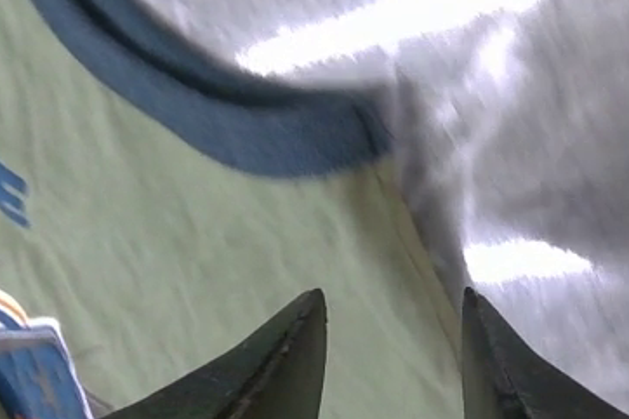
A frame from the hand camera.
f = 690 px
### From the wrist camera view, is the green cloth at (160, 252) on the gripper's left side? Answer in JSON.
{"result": true}

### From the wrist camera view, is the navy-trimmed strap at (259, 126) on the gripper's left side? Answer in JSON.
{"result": true}

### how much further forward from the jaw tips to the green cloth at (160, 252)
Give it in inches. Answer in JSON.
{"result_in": 2.1}

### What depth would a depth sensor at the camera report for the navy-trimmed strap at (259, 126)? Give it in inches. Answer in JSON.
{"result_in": 7.4}

